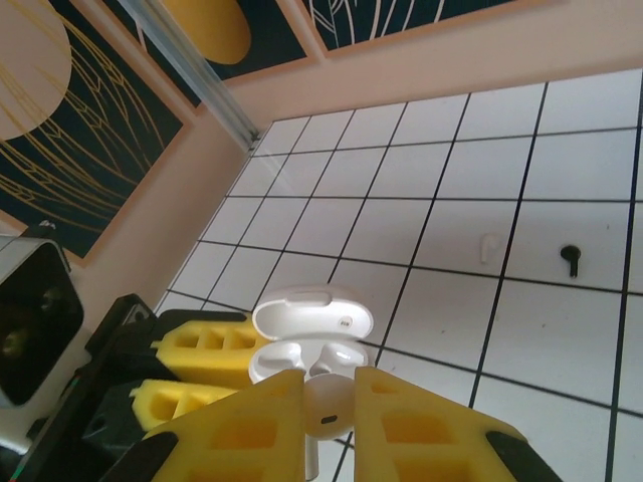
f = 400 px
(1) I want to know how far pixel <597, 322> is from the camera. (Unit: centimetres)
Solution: Estimated at 33.5 cm.
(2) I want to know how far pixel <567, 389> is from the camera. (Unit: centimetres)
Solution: Estimated at 31.9 cm.
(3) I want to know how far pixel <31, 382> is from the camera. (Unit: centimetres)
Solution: Estimated at 13.0 cm.
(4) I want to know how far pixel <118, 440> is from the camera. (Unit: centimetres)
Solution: Estimated at 13.8 cm.
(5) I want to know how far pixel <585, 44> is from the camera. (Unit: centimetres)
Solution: Estimated at 47.2 cm.
